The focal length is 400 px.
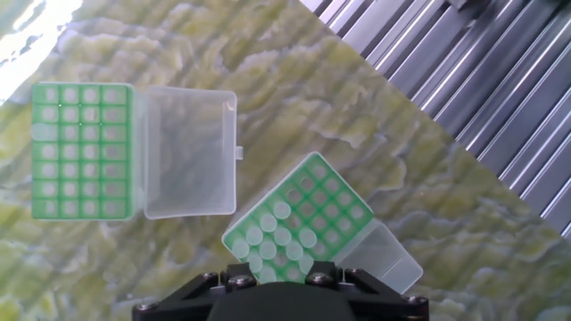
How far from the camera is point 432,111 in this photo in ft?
1.737

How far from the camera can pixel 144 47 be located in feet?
1.624

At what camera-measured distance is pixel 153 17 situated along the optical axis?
1.625 feet

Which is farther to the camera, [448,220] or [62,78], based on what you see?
[448,220]

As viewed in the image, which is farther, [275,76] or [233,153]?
[275,76]

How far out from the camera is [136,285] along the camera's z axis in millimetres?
499

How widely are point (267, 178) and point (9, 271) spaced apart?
0.330 metres

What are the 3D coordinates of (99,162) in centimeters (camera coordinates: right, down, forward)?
(-16.9, 0.5, 36.2)

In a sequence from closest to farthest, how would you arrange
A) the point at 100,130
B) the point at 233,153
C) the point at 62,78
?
the point at 100,130 → the point at 233,153 → the point at 62,78

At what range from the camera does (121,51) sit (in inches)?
19.40

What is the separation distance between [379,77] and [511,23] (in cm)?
19.4

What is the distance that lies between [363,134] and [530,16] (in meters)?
0.275

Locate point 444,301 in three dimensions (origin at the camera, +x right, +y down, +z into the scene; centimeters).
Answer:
(20.6, 19.0, 53.2)

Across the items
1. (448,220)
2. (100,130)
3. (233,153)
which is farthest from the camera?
(448,220)

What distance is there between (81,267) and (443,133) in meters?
0.486

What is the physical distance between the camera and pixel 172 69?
1.636ft

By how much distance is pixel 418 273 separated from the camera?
1.418 feet

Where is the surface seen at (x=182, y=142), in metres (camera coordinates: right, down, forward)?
(-0.127, -0.018, 0.486)

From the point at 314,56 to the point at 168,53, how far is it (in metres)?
0.182

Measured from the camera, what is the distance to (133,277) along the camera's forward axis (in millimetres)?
499

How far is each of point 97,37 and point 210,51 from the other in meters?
0.135

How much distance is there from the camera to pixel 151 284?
1.643 feet
